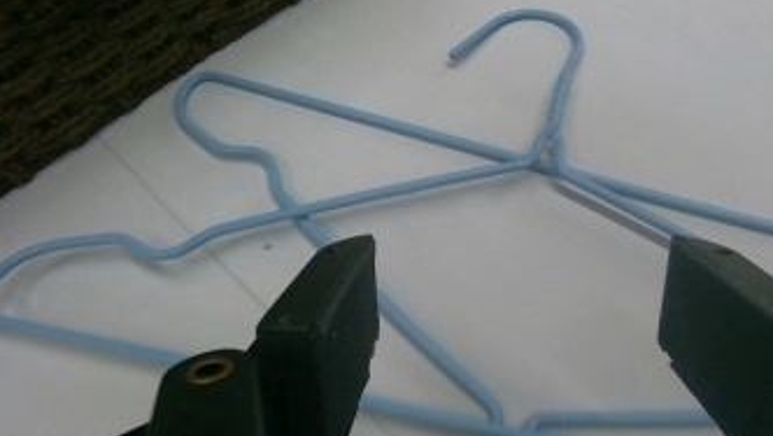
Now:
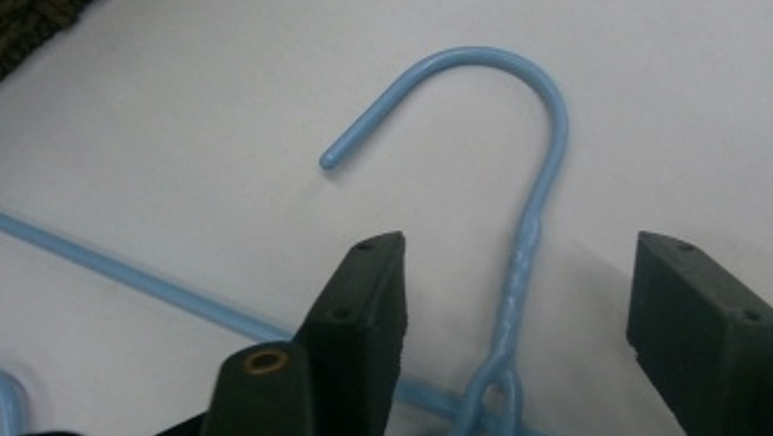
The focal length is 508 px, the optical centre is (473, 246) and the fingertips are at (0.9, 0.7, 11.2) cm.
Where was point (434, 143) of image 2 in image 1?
[510, 52]
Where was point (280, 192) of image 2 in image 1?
[422, 73]
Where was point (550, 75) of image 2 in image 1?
[573, 22]
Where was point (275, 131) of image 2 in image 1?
[418, 47]
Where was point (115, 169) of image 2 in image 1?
[323, 65]
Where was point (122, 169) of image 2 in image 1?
[328, 65]
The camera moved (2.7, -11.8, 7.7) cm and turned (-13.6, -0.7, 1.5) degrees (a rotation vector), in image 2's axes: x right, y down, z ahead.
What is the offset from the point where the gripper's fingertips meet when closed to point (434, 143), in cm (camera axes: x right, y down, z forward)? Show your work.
Same point in image 1: (510, 52)
Lens distortion: small
Without the rotation = (510, 52) rotated by (13.6, 0.7, -1.5) degrees = (514, -105)
Shift in y = -105 - 143 = -248 px
Pixels from centre = -105 - 246 = -351 px
Depth = (focal length * move down - pixels from centre * move ahead) / shift = (508 * (-11.8) - (-351) * 7.7) / (-248) = (-5994.4 - (-2702.7)) / (-248) = -3291.7 / (-248) = 13.3 cm
Right of the camera = (x - centre x) * depth / focal length = (434 - 473) * 13.3 / 508 = -1.0 cm
Down from the camera = (y - centre y) * depth / focal length = (143 - 246) * 13.3 / 508 = -2.7 cm
Offset = (right, down, depth) - fingertips = (-1.0, -2.7, 13.3) - (0.9, 0.7, 11.2) = (-1.9, -3.4, 2.1) cm
Between the fingers? no
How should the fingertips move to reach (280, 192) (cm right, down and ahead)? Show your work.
Same point in image 1: (422, 73)
Lens distortion: small
Without the rotation = (422, 73) rotated by (13.6, 0.7, -1.5) degrees = (416, -75)
Shift in y = -75 - 192 = -267 px
Pixels from centre = -75 - 246 = -321 px
Depth = (focal length * move down - pixels from centre * move ahead) / shift = (508 * (-11.8) - (-321) * 7.7) / (-267) = (-5994.4 - (-2471.7)) / (-267) = -3522.7 / (-267) = 13.2 cm
Right of the camera = (x - centre x) * depth / focal length = (280 - 473) * 13.2 / 508 = -5.0 cm
Down from the camera = (y - centre y) * depth / focal length = (192 - 246) * 13.2 / 508 = -1.4 cm
Offset = (right, down, depth) - fingertips = (-5.0, -1.4, 13.2) - (0.9, 0.7, 11.2) = (-5.9, -2.1, 2.0) cm
Between the fingers? no
